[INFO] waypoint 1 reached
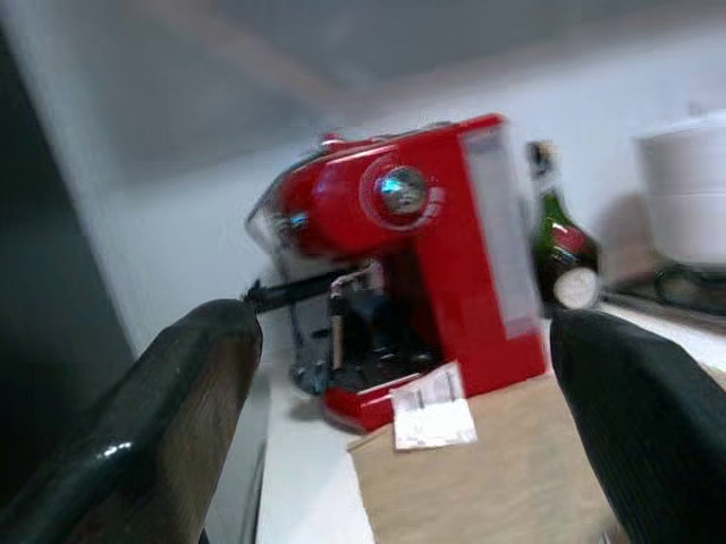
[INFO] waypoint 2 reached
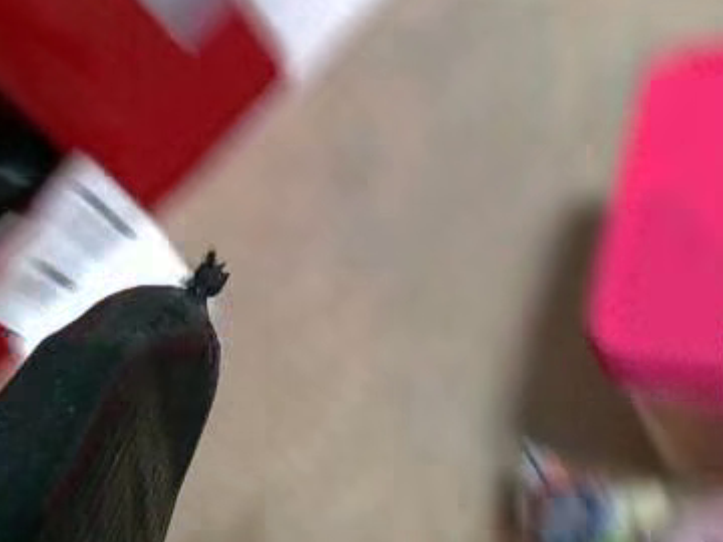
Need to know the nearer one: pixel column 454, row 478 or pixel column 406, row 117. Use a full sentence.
Of pixel column 406, row 117 and pixel column 454, row 478, the one nearer the lens is pixel column 454, row 478.
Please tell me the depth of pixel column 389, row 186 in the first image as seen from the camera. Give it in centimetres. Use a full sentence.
The depth of pixel column 389, row 186 in the first image is 42.1 centimetres.
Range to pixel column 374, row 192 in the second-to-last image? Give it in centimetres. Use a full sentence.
Pixel column 374, row 192 in the second-to-last image appears at a camera distance of 42.0 centimetres.
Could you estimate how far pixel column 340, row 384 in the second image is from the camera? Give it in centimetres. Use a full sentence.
From where the picture was taken, pixel column 340, row 384 in the second image is about 27.6 centimetres away.
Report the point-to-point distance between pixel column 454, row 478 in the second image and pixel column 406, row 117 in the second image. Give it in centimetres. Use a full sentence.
Going straight from pixel column 454, row 478 in the second image to pixel column 406, row 117 in the second image covers 17.2 centimetres.
